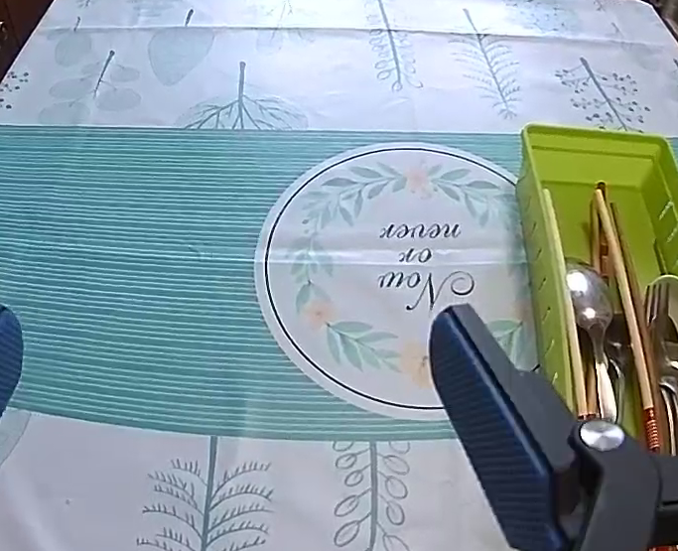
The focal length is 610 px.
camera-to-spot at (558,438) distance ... 9 cm
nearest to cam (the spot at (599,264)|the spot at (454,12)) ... The spot at (599,264)
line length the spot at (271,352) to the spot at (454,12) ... 39 cm
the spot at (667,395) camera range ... 32 cm
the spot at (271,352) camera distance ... 34 cm
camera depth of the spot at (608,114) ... 48 cm
